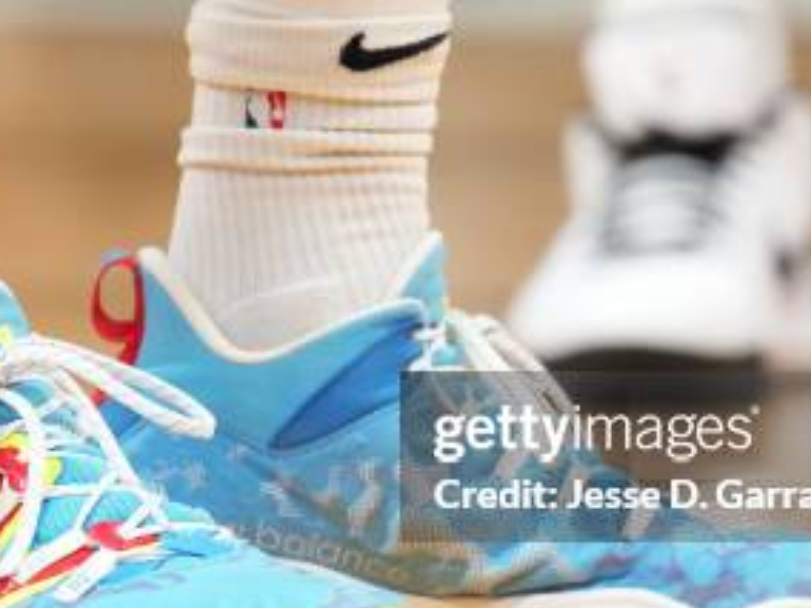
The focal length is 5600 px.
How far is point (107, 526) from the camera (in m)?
2.00
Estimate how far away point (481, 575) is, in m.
2.10
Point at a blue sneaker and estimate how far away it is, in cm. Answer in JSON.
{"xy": [464, 586], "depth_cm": 210.9}
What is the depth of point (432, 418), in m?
2.10
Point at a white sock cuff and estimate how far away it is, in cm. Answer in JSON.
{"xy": [318, 52], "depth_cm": 214.1}
